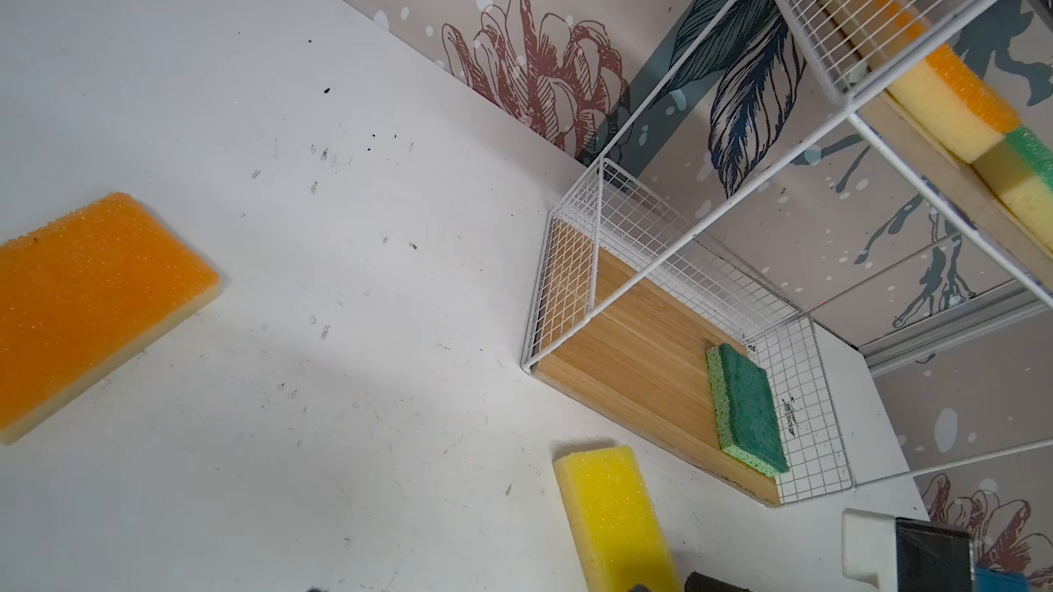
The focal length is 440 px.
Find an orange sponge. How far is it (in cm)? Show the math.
Position in the image: (33, 312)
Edges: (7, 241), (77, 398)
Size in pixels = √((77 − 7)² + (398 − 241)²) = 172 px
Actual size ≈ 7.6 cm
Distance from the camera = focal length × actual size ÷ size in pixels = 440 × 7.6 ÷ 172 = 19.4 cm
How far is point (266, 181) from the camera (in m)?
0.318
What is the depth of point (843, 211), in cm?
61.7
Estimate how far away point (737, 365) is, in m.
0.464
